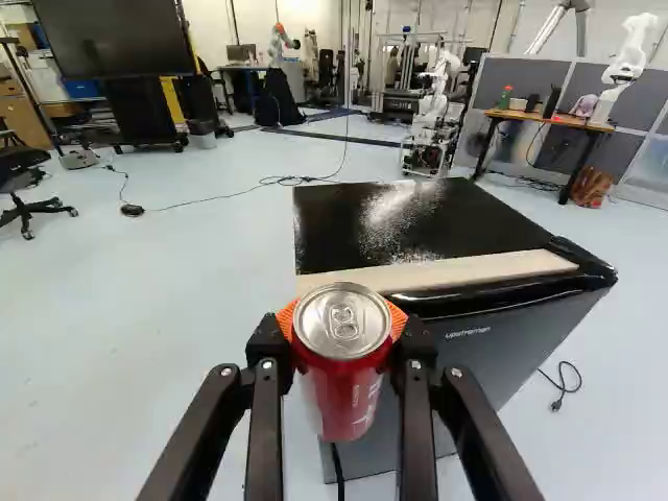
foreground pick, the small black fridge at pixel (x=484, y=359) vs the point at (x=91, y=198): The small black fridge at pixel (x=484, y=359)
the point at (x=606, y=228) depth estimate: 2.1 m
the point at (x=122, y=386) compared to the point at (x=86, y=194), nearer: The point at (x=122, y=386)
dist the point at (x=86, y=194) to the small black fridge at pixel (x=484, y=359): 3.6 m
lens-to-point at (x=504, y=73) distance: 2.7 m
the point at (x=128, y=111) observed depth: 3.3 m
